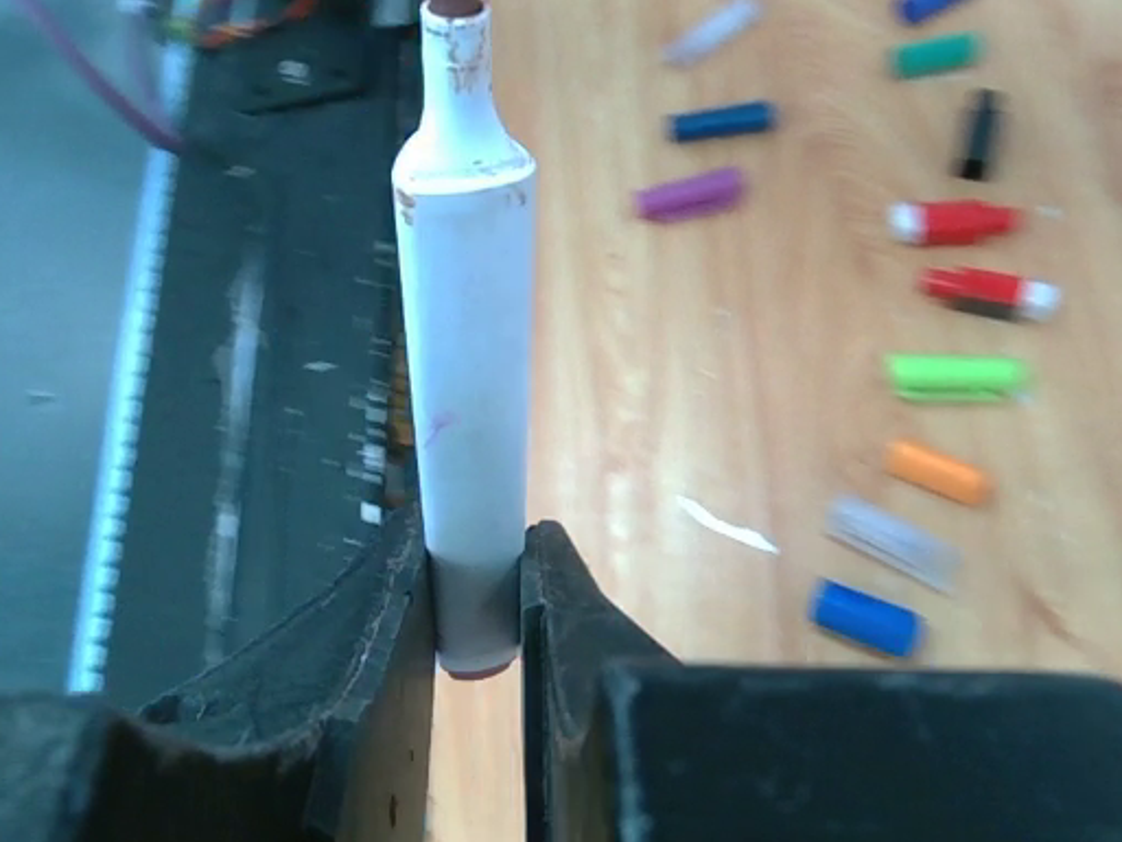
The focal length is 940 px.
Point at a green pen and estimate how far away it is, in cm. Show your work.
Location: (935, 379)
Opposite edges: (889, 378), (1029, 378)
Size in the image = 1029 - 889 = 140 px
Actual size ~ 4.4 cm
Depth = focal length * actual size / size in the image = 940 * 4.4 / 140 = 29.5 cm
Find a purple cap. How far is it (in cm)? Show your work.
Location: (703, 193)
Opposite edges: (637, 211), (745, 184)
Size in the image = sqrt((745 - 637)**2 + (211 - 184)**2) = 111 px
Actual size ~ 4.3 cm
Depth = focal length * actual size / size in the image = 940 * 4.3 / 111 = 36.4 cm
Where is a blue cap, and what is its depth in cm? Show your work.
Location: (858, 615)
Opposite edges: (815, 600), (917, 639)
Size in the image = sqrt((917 - 815)**2 + (639 - 600)**2) = 109 px
Actual size ~ 3.2 cm
Depth = focal length * actual size / size in the image = 940 * 3.2 / 109 = 27.6 cm
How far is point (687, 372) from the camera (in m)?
0.349
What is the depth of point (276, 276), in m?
0.418
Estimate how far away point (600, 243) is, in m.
0.379
